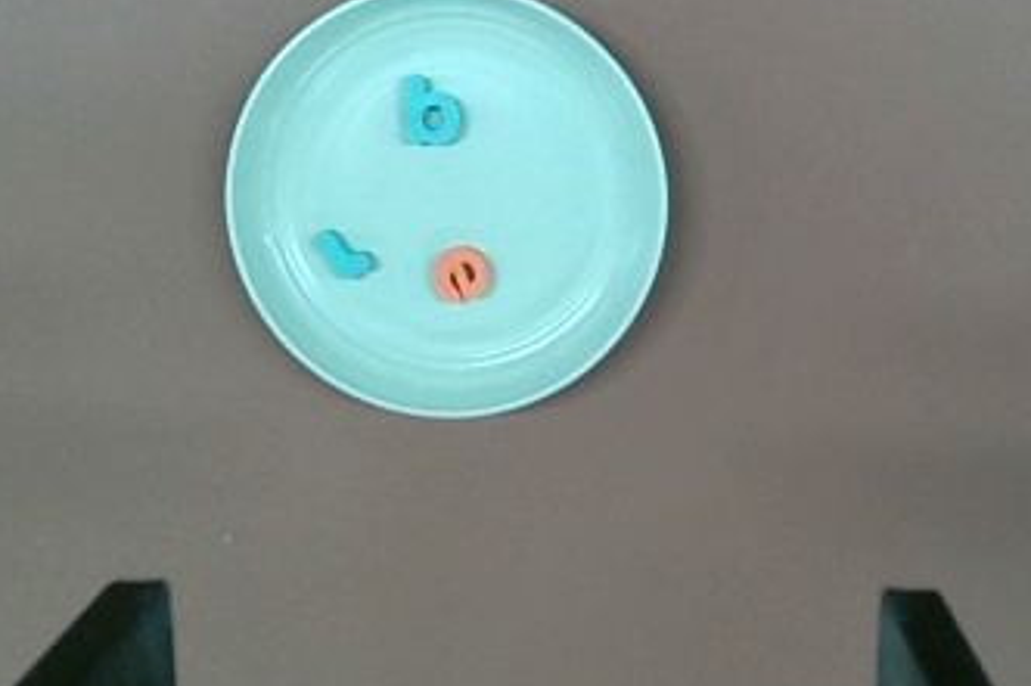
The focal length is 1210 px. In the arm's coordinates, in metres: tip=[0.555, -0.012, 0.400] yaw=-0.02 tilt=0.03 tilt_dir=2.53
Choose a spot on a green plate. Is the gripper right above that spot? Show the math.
Green plate: at (349, 159)
Spot straight below the gripper: (609, 227)
Error right in the image ~ -0.120 m
Error up in the image ~ 0.032 m
Image right, in the arm's axes = (cos(yaw), sin(yaw)) = (cos(-0.02), sin(-0.02)) = (1.000, -0.020)
Image up, in the arm's axes = (-sin(yaw), cos(yaw)) = (0.020, 1.000)
Move = error right * image right + error up * image up = -0.120 * (1.000, -0.020) + 0.032 * (0.020, 1.000) = (-0.119, 0.034) m
New position = tip + move = (0.555, -0.012) + (-0.119, 0.034) = (0.436, 0.022) m
Length of the move = sqrt((-0.119)**2 + 0.034**2) = 0.124 m
Lined up (within 0.02 m)? 0.124 >= 0.02, so no
